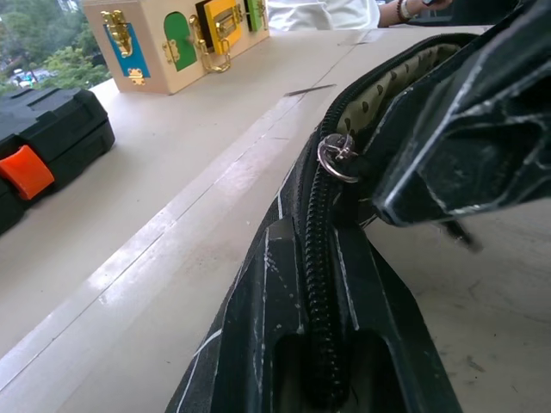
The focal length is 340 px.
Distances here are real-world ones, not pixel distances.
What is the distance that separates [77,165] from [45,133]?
0.036 metres

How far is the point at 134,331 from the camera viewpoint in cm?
16.7

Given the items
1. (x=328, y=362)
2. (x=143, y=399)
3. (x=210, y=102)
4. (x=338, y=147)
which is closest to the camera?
(x=328, y=362)

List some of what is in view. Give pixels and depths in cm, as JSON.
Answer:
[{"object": "metal zipper slider", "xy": [338, 157], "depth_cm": 8.3}]

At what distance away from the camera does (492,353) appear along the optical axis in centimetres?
13.8

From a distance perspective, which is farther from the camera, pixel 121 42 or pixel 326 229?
pixel 121 42

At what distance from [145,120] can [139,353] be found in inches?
10.68

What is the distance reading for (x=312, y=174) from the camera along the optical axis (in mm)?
84

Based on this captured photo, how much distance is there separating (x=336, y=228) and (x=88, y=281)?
0.176 meters

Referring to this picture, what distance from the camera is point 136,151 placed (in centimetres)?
31.5

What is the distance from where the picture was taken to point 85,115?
0.292 m

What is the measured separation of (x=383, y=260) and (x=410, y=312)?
11mm

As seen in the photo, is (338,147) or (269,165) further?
(269,165)

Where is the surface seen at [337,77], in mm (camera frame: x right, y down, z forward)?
(68, -149, 384)

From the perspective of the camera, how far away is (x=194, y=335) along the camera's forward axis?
0.164 meters

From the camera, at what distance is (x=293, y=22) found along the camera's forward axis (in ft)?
2.075

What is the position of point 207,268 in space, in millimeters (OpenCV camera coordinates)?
(-39, 33, 193)

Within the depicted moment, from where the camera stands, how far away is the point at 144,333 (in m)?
0.166
